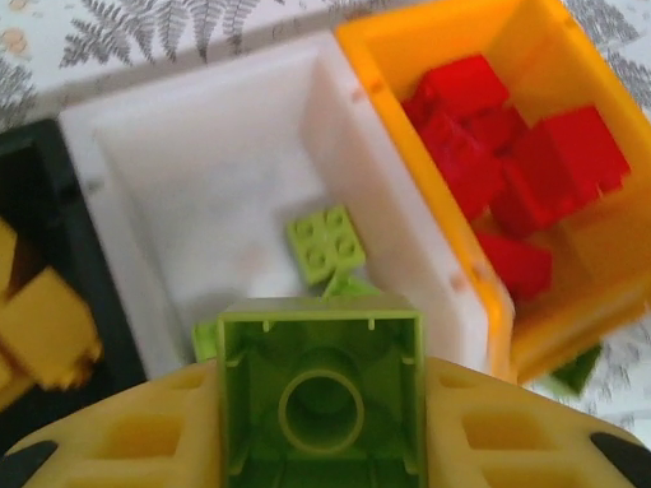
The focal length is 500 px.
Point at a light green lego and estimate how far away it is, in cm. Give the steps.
Location: (324, 238)
Edge pixels: (296, 256), (355, 231)
Apparent span = sqrt((355 - 296)^2 + (256 - 231)^2) = 64 px
Actual span: about 3.2 cm
Distance from the camera = focal length * actual span / apparent span = 500 * 3.2 / 64 = 25.0 cm
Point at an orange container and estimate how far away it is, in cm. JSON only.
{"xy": [621, 251], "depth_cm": 25.9}
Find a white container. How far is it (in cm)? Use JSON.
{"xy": [199, 162], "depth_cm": 26.2}
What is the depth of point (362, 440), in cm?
8.1
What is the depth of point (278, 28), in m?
0.315
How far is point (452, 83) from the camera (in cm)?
27.5
